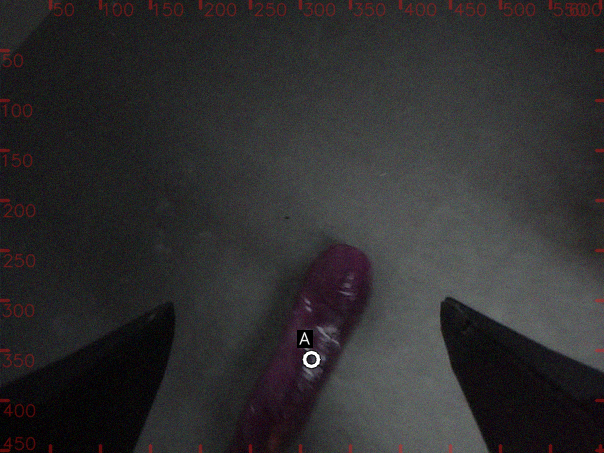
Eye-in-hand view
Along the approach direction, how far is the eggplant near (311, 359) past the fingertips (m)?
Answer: 0.081 metres
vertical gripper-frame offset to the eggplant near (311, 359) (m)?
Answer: 0.079 metres down
